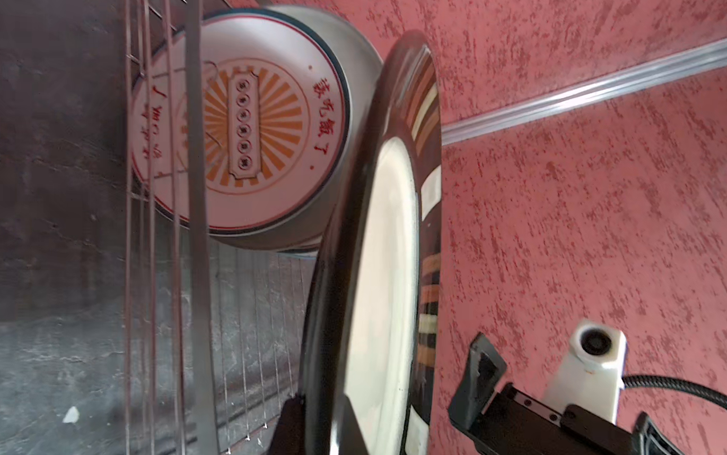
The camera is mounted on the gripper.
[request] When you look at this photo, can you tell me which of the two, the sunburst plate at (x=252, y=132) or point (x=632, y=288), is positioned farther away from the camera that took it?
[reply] point (x=632, y=288)
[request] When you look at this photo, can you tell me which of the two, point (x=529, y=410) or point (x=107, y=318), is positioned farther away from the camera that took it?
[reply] point (x=529, y=410)
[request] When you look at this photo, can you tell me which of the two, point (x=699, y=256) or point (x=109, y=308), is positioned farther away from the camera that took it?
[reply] point (x=699, y=256)
